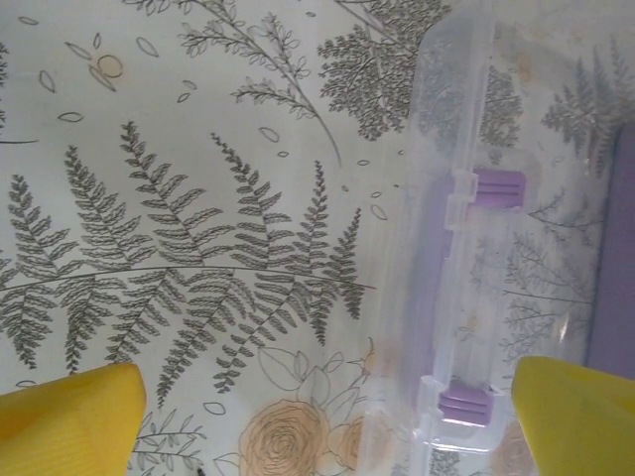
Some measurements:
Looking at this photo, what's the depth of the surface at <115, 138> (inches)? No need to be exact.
5 in
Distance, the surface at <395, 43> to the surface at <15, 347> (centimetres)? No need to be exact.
19 cm
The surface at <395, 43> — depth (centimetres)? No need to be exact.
18 cm
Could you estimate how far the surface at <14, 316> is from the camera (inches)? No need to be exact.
5 in
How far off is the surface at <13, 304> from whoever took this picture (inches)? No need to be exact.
5 in
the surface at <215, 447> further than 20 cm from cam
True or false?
false
